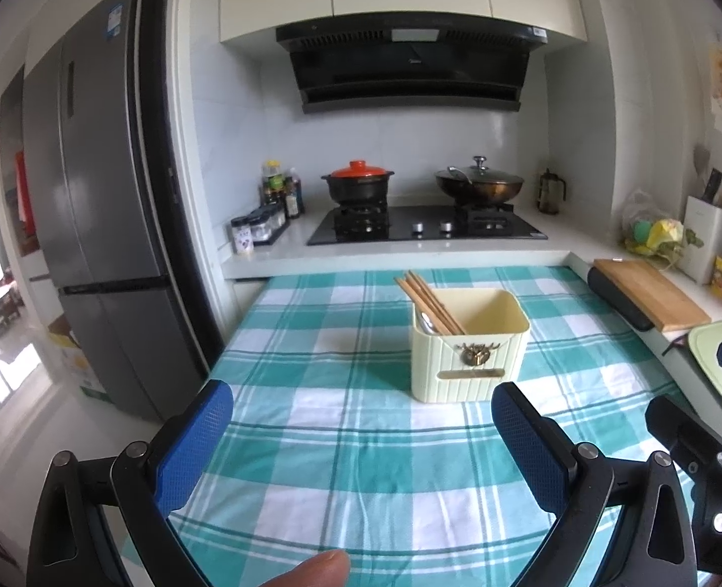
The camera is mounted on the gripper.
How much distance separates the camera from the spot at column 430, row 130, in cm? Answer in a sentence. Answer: The z-distance from the camera to the spot at column 430, row 130 is 114.5 cm.
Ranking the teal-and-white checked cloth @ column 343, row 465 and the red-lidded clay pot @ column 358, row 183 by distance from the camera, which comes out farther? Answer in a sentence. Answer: When the teal-and-white checked cloth @ column 343, row 465 and the red-lidded clay pot @ column 358, row 183 are compared by camera distance, the farther is the red-lidded clay pot.
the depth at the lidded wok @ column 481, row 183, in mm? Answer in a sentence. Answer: Relative to the camera, the lidded wok @ column 481, row 183 sits at a depth of 856 mm.
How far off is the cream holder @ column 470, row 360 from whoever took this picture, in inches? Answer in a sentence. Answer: The distance from the camera to the cream holder @ column 470, row 360 is 14.9 in.
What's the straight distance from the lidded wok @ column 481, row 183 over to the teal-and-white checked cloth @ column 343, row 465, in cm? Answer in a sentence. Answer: The Euclidean distance from the lidded wok @ column 481, row 183 to the teal-and-white checked cloth @ column 343, row 465 measures 84.5 cm.
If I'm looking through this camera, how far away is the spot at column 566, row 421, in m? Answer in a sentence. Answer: The distance between the lens and the spot at column 566, row 421 is 0.351 m.
